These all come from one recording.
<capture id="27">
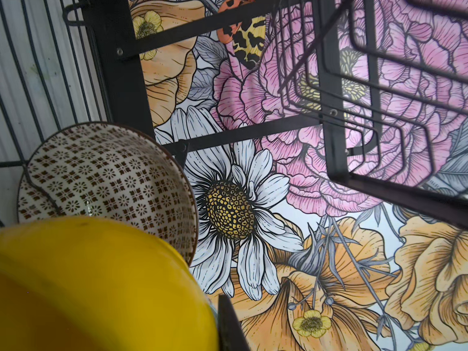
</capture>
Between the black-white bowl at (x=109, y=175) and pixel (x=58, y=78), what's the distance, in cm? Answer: 10.5
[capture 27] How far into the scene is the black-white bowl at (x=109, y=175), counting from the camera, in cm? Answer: 14.0
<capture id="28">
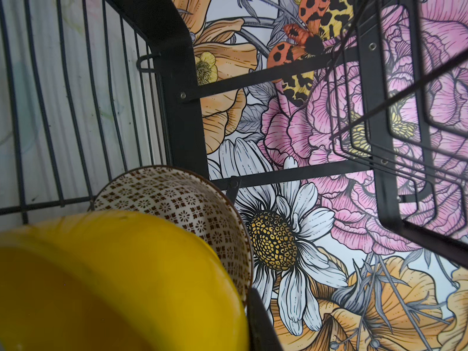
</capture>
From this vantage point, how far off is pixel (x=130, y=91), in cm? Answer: 20.2
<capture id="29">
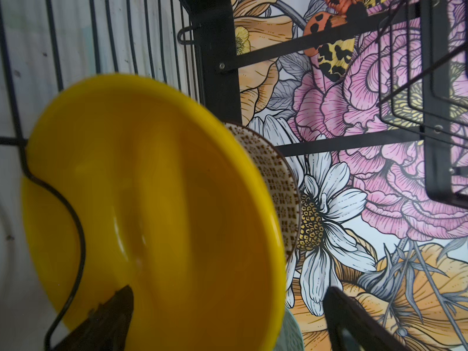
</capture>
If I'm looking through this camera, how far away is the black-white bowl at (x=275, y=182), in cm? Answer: 12.5
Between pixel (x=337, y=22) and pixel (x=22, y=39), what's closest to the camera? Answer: pixel (x=22, y=39)
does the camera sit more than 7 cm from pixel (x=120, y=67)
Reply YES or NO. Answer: YES.
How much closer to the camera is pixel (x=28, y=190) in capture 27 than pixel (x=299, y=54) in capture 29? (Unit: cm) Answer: 19.6
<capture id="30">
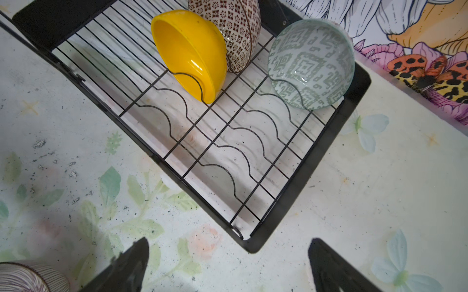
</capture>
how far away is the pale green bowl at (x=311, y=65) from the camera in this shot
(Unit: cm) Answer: 26.2
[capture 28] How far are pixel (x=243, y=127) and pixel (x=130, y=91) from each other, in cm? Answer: 17.3
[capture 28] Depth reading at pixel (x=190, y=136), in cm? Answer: 21.7
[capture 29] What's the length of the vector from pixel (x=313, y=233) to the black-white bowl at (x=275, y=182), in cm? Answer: 25.2
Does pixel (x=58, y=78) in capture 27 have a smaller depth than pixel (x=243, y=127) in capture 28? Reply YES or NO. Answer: YES.
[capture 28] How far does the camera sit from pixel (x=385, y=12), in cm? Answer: 27.8
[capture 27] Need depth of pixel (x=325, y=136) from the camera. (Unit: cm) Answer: 20.1
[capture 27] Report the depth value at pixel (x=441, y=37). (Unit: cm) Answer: 31.7
